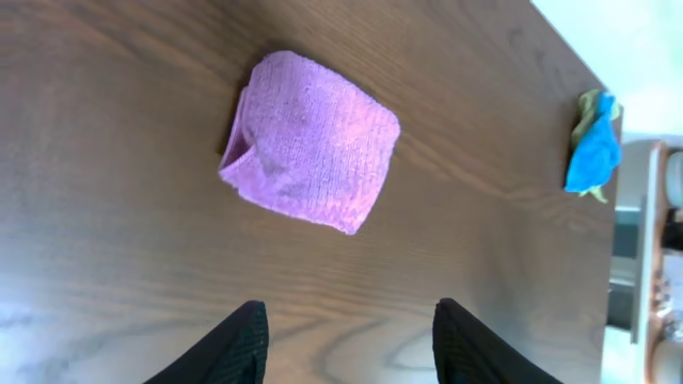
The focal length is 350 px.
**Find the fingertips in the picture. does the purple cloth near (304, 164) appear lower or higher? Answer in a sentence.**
In the picture, the purple cloth near (304, 164) appears higher than the fingertips.

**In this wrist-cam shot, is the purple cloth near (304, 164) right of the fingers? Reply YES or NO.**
NO

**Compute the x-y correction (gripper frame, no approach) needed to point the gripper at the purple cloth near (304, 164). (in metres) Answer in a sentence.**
The alignment correction needed for the purple cloth near (304, 164) in the gripper's frame is 0.033 metres to the left and 0.032 metres down.

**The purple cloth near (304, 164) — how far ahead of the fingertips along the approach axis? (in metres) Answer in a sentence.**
The purple cloth near (304, 164) lies ahead of the gripper tips, along the gripper axis, by 0.194 metres.

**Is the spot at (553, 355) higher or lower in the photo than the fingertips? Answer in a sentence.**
The spot at (553, 355) is lower in the photo.

